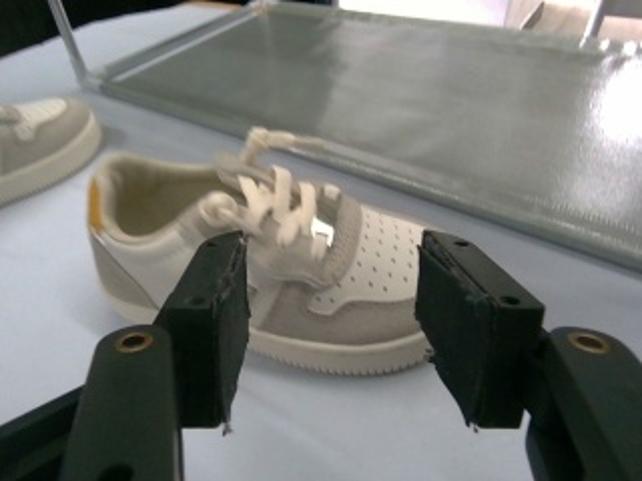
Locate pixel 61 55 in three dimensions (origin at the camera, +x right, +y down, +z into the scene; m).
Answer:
(-0.289, -0.207, 0.465)

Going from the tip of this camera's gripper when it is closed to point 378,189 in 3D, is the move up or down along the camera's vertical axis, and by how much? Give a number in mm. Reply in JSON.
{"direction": "up", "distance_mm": 37}

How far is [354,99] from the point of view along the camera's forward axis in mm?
341

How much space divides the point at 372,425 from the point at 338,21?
1.426 ft

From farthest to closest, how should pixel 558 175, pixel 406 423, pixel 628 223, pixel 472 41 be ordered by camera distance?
pixel 472 41, pixel 558 175, pixel 628 223, pixel 406 423

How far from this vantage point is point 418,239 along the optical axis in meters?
0.179

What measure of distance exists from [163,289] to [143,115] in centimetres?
23.7

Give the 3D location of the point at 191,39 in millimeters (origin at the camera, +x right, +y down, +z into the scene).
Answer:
(-140, -218, 461)

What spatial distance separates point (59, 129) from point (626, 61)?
0.429 m

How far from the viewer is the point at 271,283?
0.160 meters

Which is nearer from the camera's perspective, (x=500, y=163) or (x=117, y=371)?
(x=117, y=371)

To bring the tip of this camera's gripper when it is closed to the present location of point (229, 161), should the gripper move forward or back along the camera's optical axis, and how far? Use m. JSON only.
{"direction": "forward", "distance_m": 0.065}

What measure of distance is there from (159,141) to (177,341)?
280 mm

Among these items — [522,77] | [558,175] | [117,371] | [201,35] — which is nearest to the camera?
[117,371]

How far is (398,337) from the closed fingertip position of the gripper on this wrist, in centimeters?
6.4

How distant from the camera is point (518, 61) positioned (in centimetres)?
37.2

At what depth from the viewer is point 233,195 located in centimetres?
18.5

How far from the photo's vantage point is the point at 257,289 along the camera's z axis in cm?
16.3

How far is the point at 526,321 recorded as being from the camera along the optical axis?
7.1cm

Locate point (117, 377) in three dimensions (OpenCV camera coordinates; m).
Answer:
(-0.029, 0.019, 0.059)

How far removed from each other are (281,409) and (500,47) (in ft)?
1.215

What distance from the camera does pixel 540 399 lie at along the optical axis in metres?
0.068

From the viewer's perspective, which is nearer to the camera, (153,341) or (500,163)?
(153,341)

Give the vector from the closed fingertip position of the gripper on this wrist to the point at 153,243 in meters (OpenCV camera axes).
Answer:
(-0.064, -0.005, 0.046)

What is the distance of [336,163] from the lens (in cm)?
27.8

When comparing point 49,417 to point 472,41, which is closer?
point 49,417

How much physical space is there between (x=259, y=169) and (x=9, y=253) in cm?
16.8
